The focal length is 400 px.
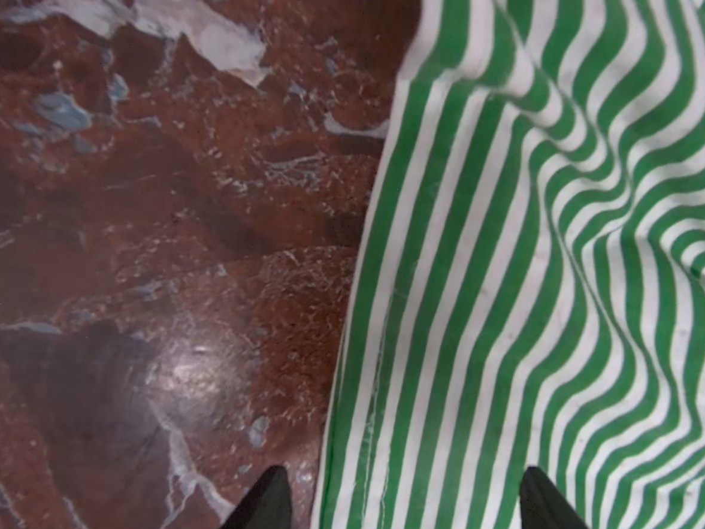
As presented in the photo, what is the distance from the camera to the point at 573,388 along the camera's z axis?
12.4 centimetres

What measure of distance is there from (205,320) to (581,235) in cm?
11.2

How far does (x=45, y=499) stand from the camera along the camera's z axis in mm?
120

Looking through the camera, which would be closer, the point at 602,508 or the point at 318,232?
the point at 318,232

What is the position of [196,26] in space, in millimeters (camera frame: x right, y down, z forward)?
(-37, -55, 106)

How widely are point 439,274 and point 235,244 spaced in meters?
0.058

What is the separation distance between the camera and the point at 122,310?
0.115m

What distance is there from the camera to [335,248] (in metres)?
0.116

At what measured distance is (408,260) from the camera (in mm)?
118

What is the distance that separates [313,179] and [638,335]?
11.2 cm

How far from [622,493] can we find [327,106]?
159 mm

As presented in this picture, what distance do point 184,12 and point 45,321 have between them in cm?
8.0

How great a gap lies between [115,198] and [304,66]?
0.057 meters

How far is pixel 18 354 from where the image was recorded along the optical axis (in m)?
0.114

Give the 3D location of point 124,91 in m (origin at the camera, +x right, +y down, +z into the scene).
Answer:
(-0.054, -0.039, 0.107)

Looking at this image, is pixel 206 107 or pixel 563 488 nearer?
pixel 206 107

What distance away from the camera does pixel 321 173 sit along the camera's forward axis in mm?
113

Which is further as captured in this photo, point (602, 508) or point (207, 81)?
point (602, 508)

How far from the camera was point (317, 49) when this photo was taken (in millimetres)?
108

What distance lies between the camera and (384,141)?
0.112 metres

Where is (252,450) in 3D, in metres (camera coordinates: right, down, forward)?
(-0.028, 0.050, 0.123)
